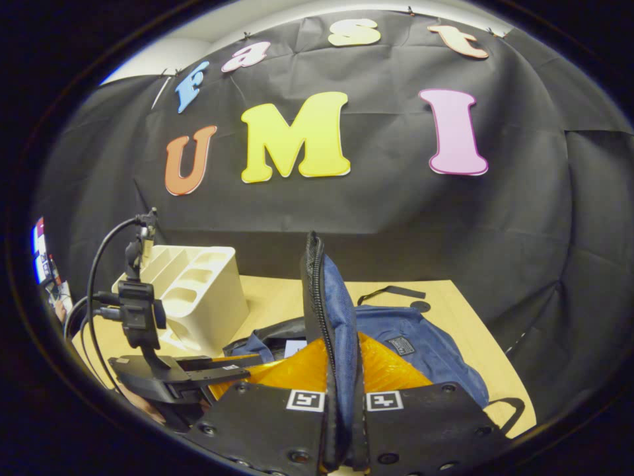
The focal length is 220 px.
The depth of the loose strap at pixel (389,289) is 58 cm.
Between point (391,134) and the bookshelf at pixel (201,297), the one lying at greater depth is point (391,134).
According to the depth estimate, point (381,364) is 9 cm from the camera.
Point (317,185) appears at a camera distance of 59 cm.
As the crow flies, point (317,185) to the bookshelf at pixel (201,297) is 44 cm.
